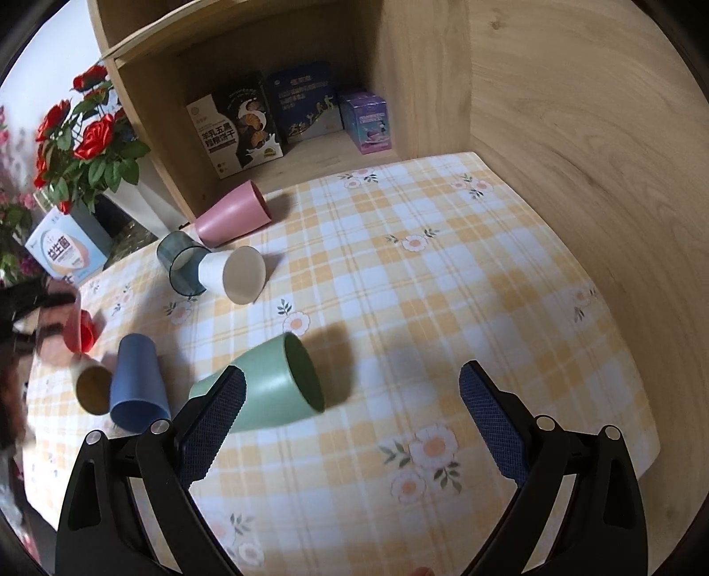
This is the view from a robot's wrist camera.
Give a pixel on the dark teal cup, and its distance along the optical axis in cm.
181,263, 29.7 centimeters
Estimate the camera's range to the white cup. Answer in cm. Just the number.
27.9
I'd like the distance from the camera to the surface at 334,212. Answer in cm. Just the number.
38.6
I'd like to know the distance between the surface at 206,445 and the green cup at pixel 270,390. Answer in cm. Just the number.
10.9
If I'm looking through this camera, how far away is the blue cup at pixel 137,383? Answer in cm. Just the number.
20.2
